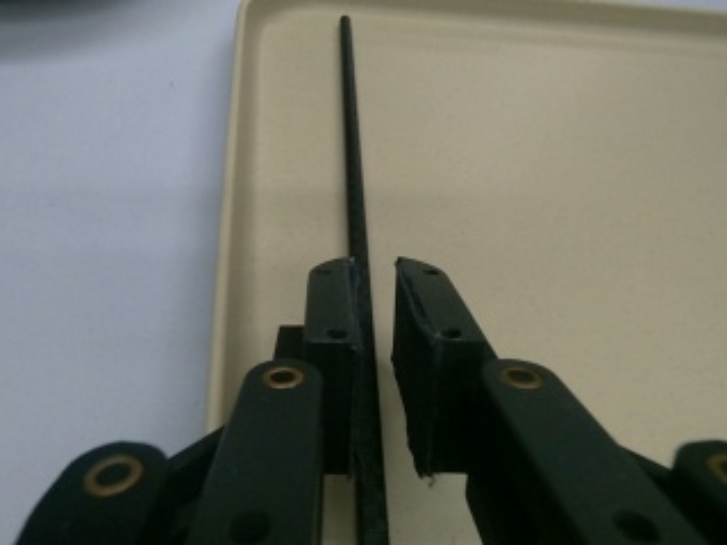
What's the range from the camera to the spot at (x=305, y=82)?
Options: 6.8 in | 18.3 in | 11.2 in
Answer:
6.8 in
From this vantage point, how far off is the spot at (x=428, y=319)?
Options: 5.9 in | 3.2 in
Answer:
3.2 in
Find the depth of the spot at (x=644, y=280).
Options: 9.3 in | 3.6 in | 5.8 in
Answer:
5.8 in
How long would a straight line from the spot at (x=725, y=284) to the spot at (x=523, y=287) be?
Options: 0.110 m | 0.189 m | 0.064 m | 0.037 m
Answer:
0.064 m
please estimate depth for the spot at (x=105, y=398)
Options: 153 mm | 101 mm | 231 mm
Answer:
101 mm
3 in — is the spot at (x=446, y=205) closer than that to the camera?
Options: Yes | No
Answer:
No
